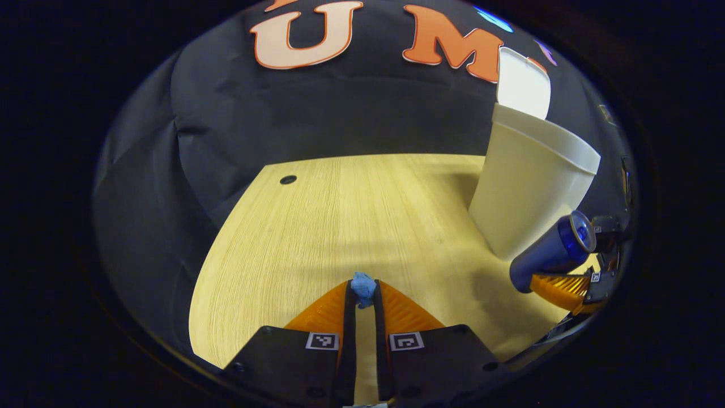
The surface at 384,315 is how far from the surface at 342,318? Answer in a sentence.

The surface at 342,318 and the surface at 384,315 are 2.3 cm apart.

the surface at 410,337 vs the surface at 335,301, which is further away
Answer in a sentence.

Between the surface at 410,337 and the surface at 335,301, the object deeper in the scene is the surface at 335,301.

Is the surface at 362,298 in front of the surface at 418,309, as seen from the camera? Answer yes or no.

No.

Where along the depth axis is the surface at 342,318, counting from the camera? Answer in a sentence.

Measured from the camera, the surface at 342,318 is 8.1 cm away.

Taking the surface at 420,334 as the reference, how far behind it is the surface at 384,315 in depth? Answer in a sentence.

The additional distance from the camera to the surface at 384,315, beyond the surface at 420,334, is 2.7 cm.

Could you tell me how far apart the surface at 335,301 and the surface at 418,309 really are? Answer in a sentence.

The 3D distance between the surface at 335,301 and the surface at 418,309 comes to 5.2 cm.

